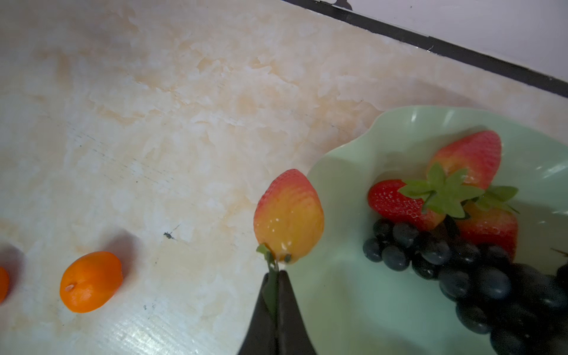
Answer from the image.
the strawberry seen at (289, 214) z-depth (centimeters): 9.8
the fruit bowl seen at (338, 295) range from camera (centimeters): 16.0
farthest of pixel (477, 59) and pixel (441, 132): pixel (477, 59)
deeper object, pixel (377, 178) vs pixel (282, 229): pixel (377, 178)
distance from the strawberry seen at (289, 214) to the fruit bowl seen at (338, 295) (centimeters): 10.5
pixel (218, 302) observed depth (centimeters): 17.7
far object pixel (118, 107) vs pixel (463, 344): pixel (118, 107)
